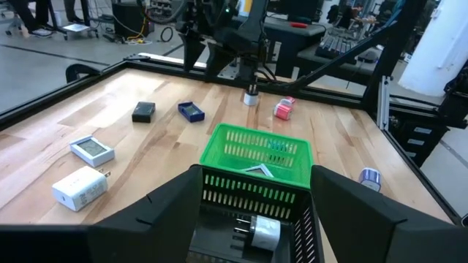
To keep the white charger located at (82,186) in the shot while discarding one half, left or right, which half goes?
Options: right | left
right
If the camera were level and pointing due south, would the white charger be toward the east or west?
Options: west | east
east
